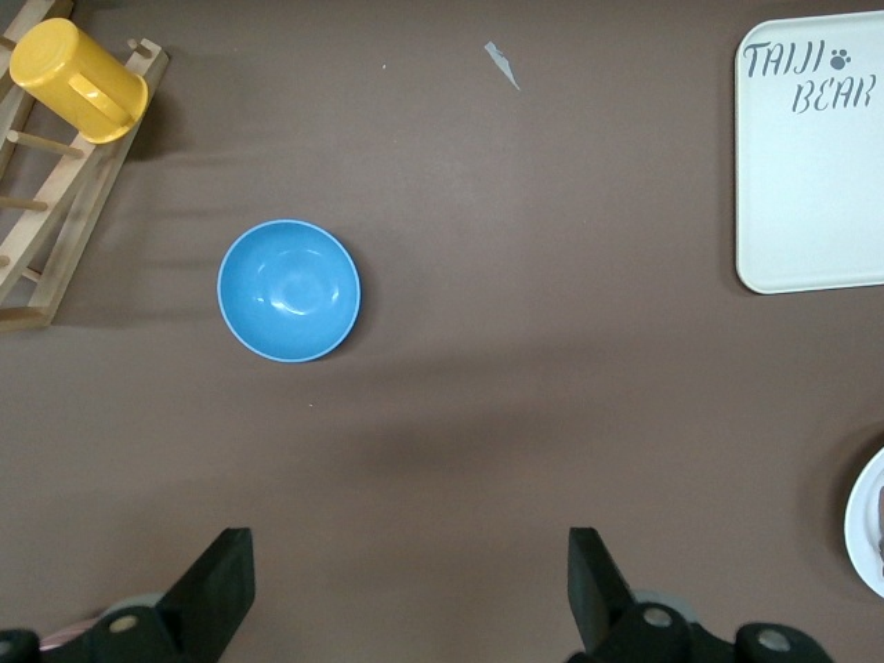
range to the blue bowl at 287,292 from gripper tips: 0.421 m
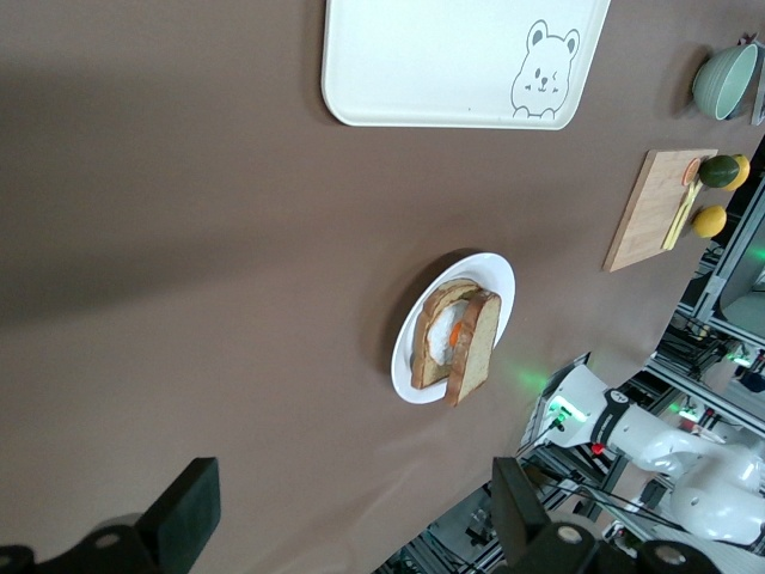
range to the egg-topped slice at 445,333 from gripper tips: 0.423 m
